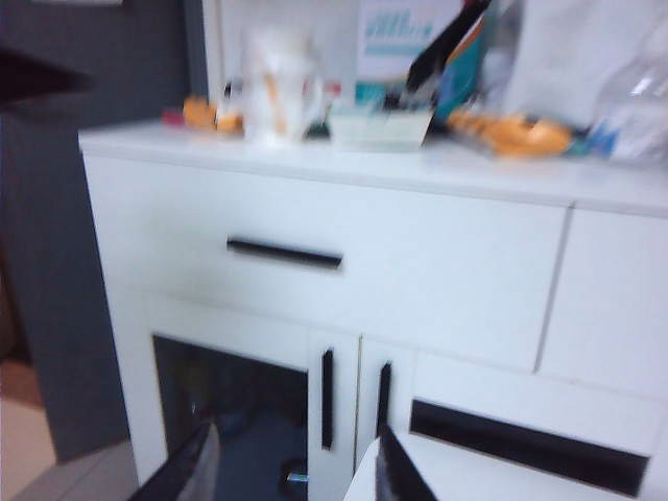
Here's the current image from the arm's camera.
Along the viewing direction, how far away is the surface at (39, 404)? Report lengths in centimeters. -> About 171.5 centimeters.
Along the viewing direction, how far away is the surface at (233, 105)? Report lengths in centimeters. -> About 60.7 centimeters.
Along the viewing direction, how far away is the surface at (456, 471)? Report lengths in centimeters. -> About 52.9 centimeters.
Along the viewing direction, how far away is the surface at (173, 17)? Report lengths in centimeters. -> About 124.2 centimeters.
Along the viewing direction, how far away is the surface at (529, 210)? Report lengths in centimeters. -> About 45.3 centimeters.
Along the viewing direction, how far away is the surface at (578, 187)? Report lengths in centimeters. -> About 43.7 centimeters.
